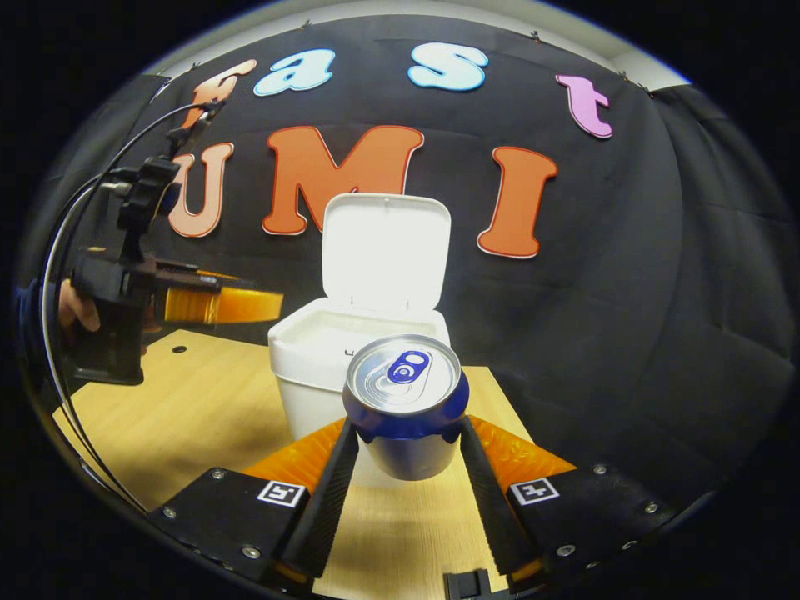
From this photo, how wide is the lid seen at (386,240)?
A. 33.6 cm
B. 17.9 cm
B. 17.9 cm
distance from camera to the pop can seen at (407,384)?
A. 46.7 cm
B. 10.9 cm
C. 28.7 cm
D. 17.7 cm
B. 10.9 cm
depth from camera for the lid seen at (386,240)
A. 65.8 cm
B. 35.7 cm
B. 35.7 cm
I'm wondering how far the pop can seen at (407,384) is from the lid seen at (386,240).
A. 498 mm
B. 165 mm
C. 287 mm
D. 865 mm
C. 287 mm
